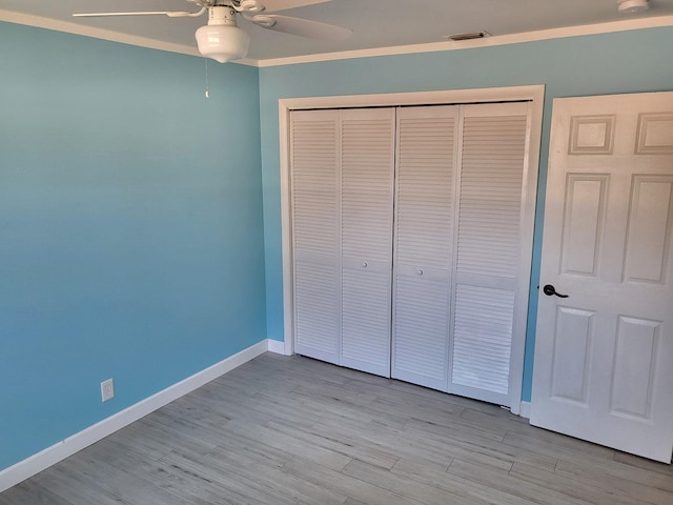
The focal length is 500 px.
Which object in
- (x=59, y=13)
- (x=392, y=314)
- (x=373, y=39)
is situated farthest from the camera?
(x=392, y=314)

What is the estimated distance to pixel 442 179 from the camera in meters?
3.23

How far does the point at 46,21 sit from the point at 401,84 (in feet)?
6.61

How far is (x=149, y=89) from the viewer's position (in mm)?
2979

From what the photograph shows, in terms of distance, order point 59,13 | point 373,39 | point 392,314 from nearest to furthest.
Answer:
point 59,13 < point 373,39 < point 392,314

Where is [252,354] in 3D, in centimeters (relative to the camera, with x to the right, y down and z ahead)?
(-69, 83, 407)

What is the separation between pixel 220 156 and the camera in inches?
139

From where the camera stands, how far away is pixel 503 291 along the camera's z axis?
124 inches

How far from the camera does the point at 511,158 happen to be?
298 cm

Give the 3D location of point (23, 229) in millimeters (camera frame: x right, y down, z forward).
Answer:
(-1544, -112, 2447)

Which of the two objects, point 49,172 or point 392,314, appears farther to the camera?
point 392,314

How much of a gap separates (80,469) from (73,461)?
0.34ft

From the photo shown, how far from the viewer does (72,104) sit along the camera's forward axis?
102 inches

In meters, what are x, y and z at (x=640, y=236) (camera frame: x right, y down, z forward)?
(1.59, -0.09, 2.59)

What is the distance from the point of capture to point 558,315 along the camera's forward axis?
2898 millimetres

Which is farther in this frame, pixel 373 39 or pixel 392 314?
pixel 392 314

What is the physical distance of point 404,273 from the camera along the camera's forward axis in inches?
138

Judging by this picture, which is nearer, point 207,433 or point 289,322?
point 207,433

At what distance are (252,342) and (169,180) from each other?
1.55 meters

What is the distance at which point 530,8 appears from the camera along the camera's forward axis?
227cm

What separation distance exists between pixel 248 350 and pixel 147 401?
965 mm

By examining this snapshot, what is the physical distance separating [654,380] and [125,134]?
10.6 feet

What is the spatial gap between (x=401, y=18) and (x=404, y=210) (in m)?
1.32
